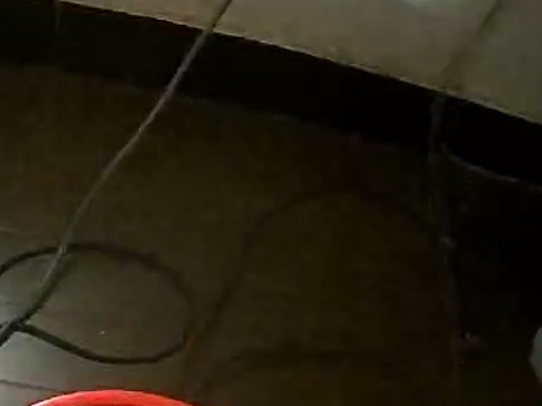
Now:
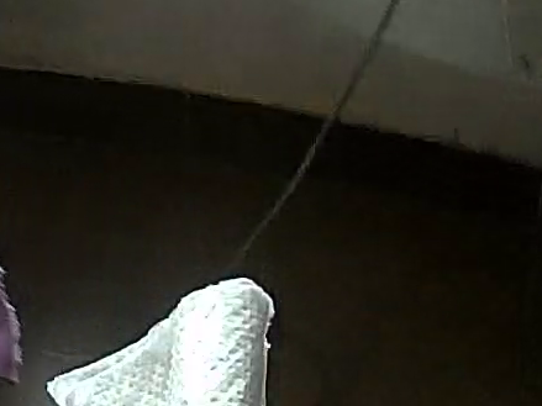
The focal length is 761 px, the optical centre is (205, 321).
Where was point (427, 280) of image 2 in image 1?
[305, 203]
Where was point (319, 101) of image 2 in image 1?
[196, 14]
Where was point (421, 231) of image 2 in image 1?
[301, 151]
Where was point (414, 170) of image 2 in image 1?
[296, 88]
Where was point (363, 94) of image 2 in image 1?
[244, 7]
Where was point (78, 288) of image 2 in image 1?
out of view
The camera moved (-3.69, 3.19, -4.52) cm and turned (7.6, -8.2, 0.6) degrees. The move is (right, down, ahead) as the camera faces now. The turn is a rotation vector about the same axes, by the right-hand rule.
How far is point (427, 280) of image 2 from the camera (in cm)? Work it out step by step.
Same point in image 1: (305, 203)
Lens distortion: too large to triangulate
Depth ≈ 109.2 cm
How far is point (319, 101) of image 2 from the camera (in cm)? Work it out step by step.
Same point in image 1: (196, 14)
Lens distortion: too large to triangulate
Depth ≈ 105.7 cm
